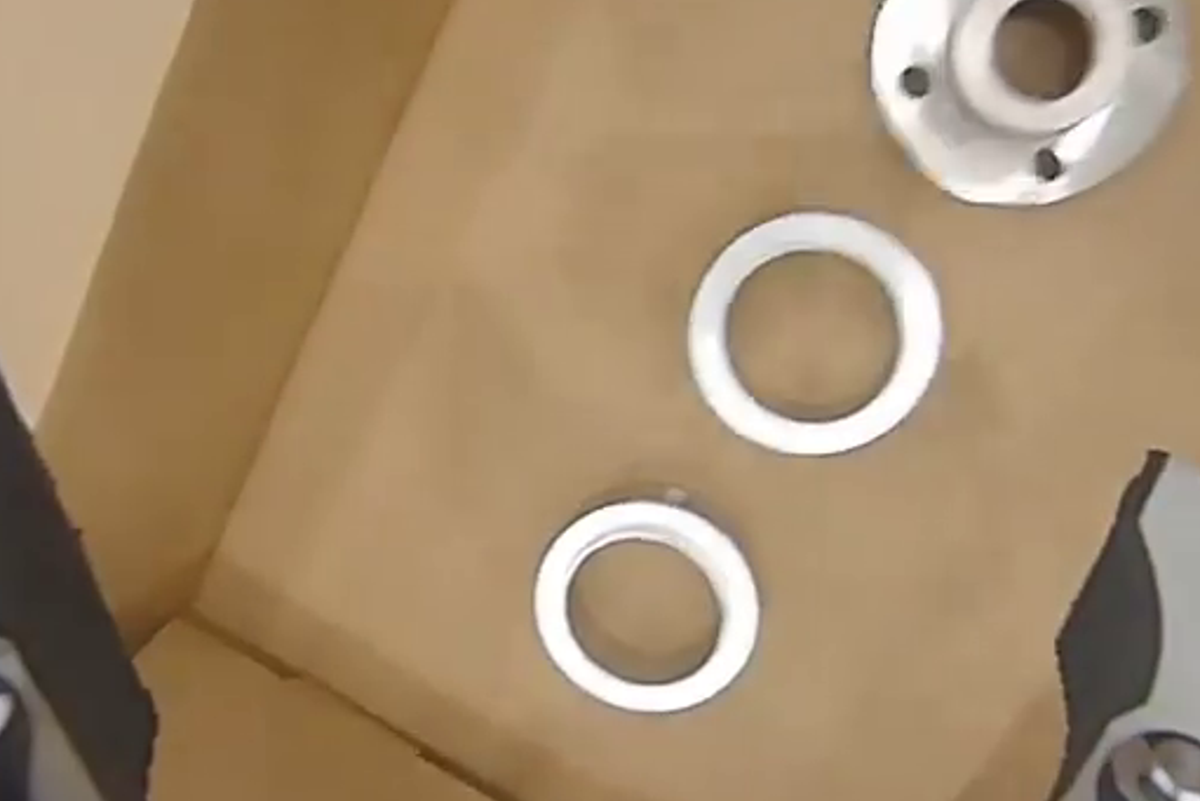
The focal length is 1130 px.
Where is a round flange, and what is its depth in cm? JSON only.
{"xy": [994, 142], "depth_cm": 21.2}
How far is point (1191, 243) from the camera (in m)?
0.217
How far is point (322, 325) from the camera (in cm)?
26.5
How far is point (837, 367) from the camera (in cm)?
23.8
